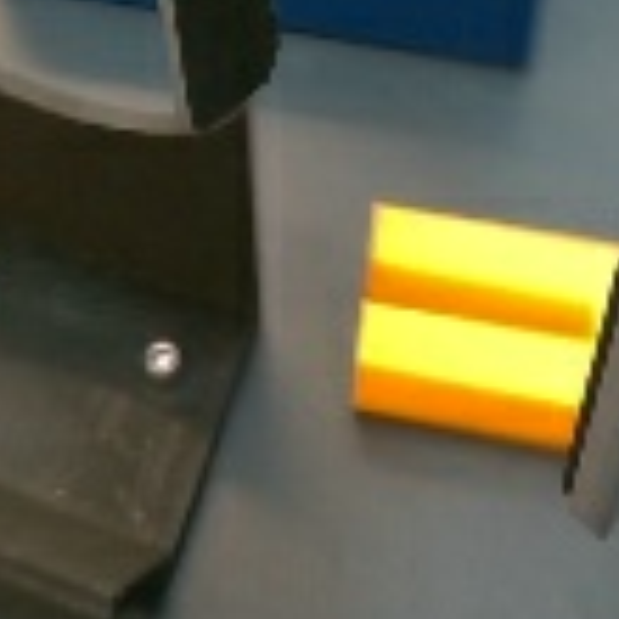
what depth is point (537,244) at
1) 9 cm
2) 5 cm
3) 16 cm
4) 30 cm
4
How much distance lies between point (272,514) and point (87,239), point to point?
1) 10 cm
2) 62 cm
3) 18 cm
4) 33 cm
1
Along the viewing direction, how far away is point (537,160)?
1) 34 cm
2) 18 cm
1
At what distance from the camera does point (81,284) appear?
1) 22 cm
2) 31 cm
2
